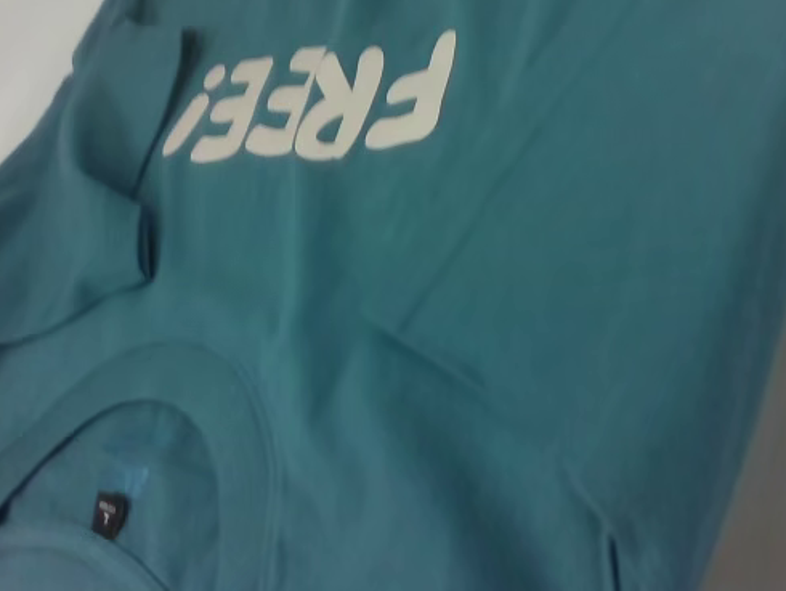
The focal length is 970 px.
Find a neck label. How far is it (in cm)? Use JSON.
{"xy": [109, 513], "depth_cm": 35.9}
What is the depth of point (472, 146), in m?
0.326
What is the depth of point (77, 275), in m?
0.446
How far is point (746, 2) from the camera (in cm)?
27.9
